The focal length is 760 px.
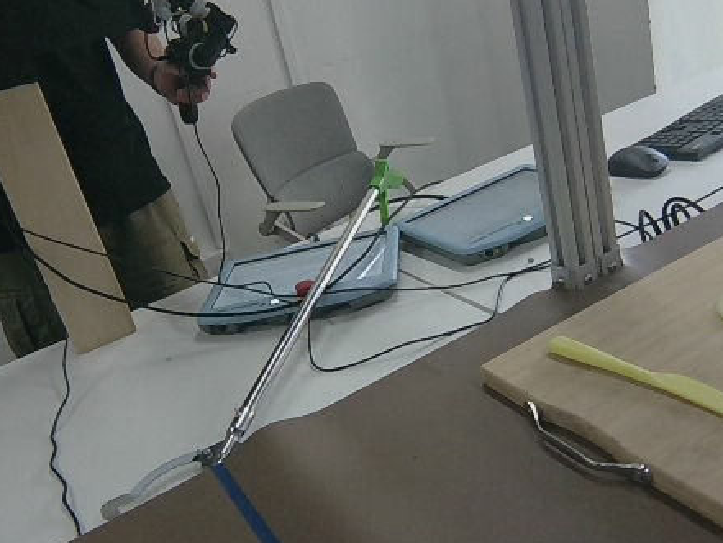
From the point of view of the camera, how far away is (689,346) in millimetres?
572

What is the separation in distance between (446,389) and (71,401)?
593mm

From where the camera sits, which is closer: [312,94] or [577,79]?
[577,79]

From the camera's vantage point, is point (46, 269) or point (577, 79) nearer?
point (577, 79)

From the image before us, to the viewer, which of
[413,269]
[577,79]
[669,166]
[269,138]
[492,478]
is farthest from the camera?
[269,138]

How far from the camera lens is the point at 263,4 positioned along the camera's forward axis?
97.64 inches

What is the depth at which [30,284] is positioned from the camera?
1384mm

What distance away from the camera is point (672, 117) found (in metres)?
1.506

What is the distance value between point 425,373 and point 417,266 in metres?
0.484

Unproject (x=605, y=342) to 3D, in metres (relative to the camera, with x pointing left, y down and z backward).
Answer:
(-0.193, 0.056, -0.604)

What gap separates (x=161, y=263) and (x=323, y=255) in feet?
1.525

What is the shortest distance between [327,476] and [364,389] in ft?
0.357

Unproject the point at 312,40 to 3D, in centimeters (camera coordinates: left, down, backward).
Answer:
(16.7, -78.6, -258.4)

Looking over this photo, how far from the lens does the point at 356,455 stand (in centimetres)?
58.1

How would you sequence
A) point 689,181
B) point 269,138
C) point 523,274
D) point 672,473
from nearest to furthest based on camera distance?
1. point 672,473
2. point 523,274
3. point 689,181
4. point 269,138

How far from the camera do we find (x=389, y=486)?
1.768 ft

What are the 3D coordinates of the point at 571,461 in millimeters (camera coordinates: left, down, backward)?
(-141, 128, -515)

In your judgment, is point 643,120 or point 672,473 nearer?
point 672,473

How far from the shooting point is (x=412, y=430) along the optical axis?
0.591m

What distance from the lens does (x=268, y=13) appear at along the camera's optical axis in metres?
2.496

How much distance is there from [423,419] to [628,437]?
0.162 meters

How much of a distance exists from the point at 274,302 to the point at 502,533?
2.075 feet

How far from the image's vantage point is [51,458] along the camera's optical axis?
88.7cm
